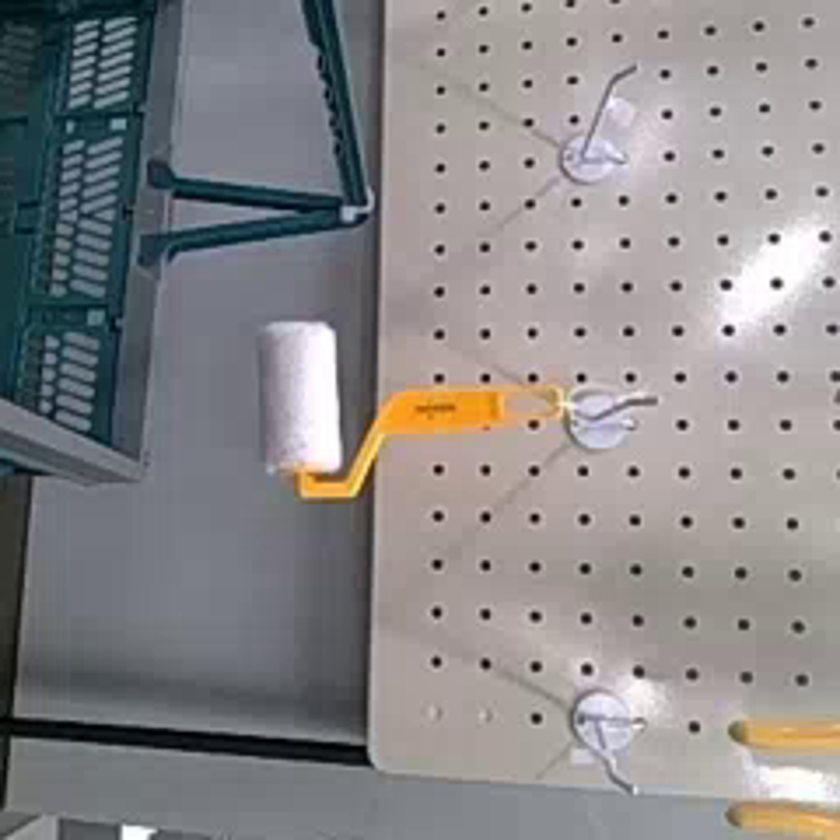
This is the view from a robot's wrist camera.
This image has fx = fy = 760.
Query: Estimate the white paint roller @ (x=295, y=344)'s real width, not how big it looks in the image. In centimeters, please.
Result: roughly 3.9 cm
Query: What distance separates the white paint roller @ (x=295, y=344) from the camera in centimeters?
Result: roughly 38.6 cm
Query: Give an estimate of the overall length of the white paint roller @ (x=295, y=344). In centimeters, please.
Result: roughly 7.5 cm
